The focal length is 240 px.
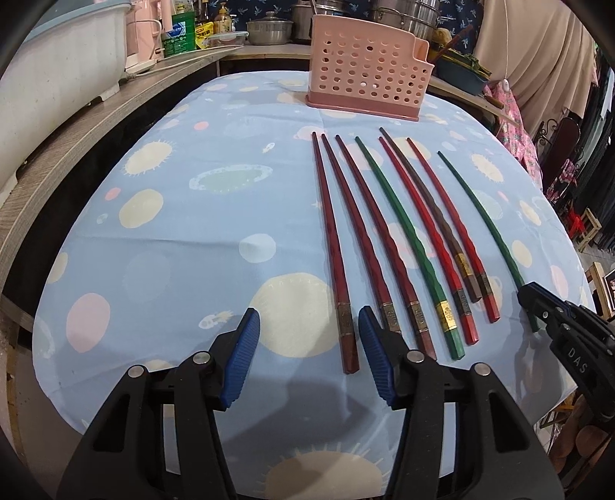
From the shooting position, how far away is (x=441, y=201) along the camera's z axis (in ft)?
0.653

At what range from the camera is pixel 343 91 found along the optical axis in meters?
0.281

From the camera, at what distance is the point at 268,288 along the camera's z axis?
0.138m

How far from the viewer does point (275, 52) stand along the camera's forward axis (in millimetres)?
505

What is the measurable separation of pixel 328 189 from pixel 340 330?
0.376 feet

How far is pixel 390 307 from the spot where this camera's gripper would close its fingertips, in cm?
4.9

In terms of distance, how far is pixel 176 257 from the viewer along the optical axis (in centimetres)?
14.4

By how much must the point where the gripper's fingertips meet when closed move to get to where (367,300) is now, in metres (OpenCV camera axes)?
(0.036, -0.004, 0.007)

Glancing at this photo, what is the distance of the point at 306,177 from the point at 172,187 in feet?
0.402

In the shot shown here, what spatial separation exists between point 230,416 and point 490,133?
2.178 ft

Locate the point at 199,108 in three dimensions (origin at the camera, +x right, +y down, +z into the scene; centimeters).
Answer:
(-17.1, -22.1, 29.4)

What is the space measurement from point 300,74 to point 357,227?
473mm

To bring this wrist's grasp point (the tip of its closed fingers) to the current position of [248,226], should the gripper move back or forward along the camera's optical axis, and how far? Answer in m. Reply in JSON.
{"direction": "forward", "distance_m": 0.033}

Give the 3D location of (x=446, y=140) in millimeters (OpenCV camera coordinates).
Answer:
(211, -166, 289)

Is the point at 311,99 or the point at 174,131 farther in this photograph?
the point at 311,99

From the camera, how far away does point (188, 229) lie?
0.158 m

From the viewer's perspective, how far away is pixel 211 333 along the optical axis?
0.118 metres

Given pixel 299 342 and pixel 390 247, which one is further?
pixel 390 247

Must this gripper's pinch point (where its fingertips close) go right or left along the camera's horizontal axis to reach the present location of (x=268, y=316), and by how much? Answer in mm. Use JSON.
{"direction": "left", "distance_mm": 22}

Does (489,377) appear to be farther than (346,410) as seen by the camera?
No

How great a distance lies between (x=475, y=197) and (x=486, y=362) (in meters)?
0.177

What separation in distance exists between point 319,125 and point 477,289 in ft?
0.801

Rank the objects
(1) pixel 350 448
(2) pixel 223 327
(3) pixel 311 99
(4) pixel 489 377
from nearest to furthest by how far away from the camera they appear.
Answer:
(4) pixel 489 377, (1) pixel 350 448, (2) pixel 223 327, (3) pixel 311 99

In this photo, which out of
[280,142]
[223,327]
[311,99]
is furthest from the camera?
[311,99]

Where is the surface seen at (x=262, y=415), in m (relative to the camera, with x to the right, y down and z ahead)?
(-0.023, 0.083, 0.095)

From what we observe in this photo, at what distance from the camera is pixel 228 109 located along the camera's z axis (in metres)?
0.287

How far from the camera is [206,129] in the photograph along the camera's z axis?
0.249 meters
